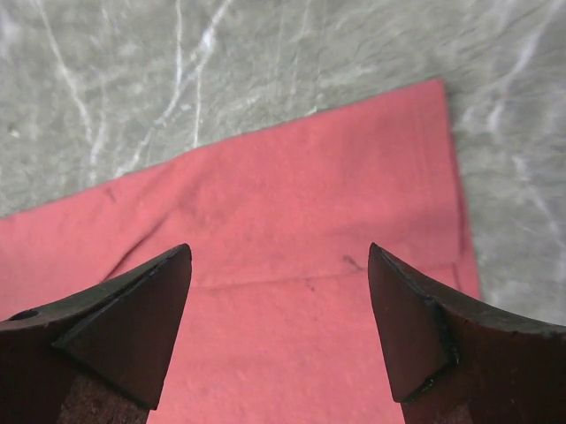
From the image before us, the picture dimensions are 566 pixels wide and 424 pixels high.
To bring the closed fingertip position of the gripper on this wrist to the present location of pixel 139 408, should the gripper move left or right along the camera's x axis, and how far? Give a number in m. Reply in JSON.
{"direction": "left", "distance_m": 0.038}

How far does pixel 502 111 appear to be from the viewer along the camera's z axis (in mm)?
219

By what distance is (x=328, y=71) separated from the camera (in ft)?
0.815

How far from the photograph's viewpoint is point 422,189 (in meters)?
0.238

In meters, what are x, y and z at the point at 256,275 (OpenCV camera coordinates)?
(-0.027, 0.053, 0.282)

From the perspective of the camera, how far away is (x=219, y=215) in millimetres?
286

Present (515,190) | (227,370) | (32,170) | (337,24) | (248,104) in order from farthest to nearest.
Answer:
1. (32,170)
2. (227,370)
3. (248,104)
4. (337,24)
5. (515,190)

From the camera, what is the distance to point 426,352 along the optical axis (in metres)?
0.083

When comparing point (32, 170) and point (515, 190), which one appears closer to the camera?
point (515, 190)

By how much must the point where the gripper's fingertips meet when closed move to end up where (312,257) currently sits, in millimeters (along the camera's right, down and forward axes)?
(22, 18, 117)

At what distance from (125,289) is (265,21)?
0.232m

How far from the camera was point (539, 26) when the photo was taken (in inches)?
8.20

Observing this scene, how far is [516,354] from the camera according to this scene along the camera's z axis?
50 millimetres

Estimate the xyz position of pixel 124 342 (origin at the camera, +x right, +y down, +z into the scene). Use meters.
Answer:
(-0.043, 0.034, 0.090)

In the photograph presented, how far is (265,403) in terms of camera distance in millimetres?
294

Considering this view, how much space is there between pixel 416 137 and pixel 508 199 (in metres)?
0.071

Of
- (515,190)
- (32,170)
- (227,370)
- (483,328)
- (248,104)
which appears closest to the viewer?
(483,328)

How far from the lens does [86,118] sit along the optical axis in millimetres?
317

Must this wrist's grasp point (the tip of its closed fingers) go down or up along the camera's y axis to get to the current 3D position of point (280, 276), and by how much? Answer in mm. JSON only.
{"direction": "down", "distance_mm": 34}

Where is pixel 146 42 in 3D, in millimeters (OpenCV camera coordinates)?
(-121, -141, 290)

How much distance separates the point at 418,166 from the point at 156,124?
21.5 cm

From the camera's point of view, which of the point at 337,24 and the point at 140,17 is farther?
the point at 140,17

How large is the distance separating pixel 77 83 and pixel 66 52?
0.098 feet

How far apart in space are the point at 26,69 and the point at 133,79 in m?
0.126

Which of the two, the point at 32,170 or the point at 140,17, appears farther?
the point at 32,170

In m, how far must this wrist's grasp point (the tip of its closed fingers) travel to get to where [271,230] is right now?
0.125

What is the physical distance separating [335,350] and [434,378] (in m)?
0.203
